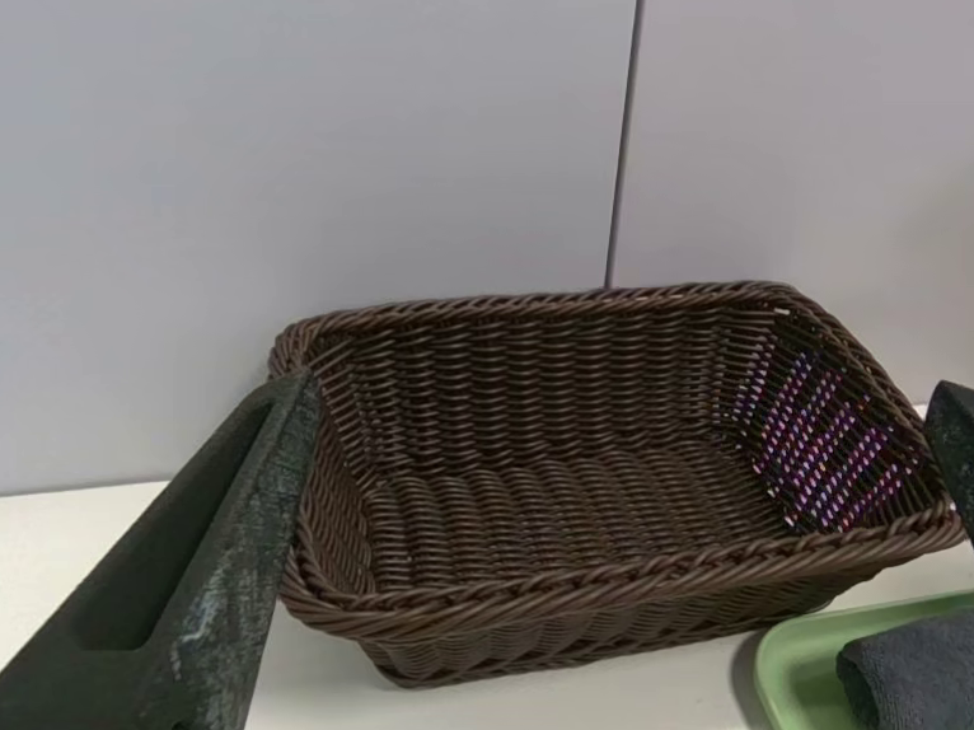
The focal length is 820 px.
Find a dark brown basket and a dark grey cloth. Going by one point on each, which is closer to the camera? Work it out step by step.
Dark brown basket: pixel (623, 468), depth ≈ 48.3 cm
Dark grey cloth: pixel (933, 675), depth ≈ 34.2 cm
Comparison: 34.2 < 48.3
Answer: dark grey cloth
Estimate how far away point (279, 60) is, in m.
0.348
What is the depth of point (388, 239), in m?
0.409
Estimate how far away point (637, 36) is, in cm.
37.5
